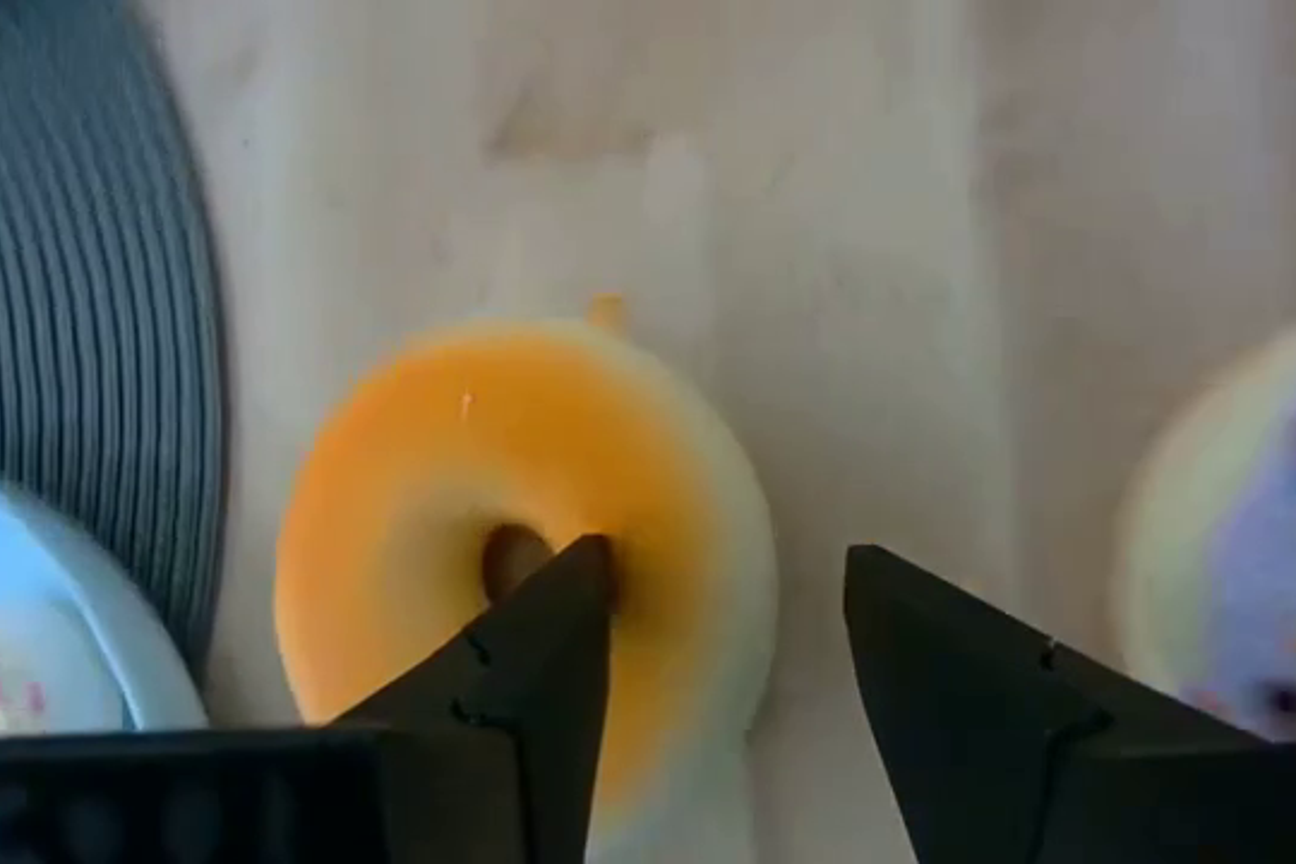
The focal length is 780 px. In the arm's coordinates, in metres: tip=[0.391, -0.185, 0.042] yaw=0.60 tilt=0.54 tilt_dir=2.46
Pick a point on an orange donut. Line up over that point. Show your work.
Orange donut: pixel (445, 519)
Where the gripper would land: (740, 573)
Error right in the image ~ -0.047 m
Error up in the image ~ 0.009 m
Image right, in the arm's axes = (cos(yaw), sin(yaw)) = (cos(0.60), sin(0.60)) = (0.825, 0.565)
Image up, in the arm's axes = (-sin(yaw), cos(yaw)) = (-0.565, 0.825)
Move = error right * image right + error up * image up = -0.047 * (0.825, 0.565) + 0.009 * (-0.565, 0.825) = (-0.044, -0.019) m
Target = tip + move = (0.391, -0.185) + (-0.044, -0.019) = (0.347, -0.204) m
Length of the move = sqrt((-0.044)**2 + (-0.019)**2) = 0.048 m
Lined up already (within 0.02 m)? 0.048 >= 0.02, so no
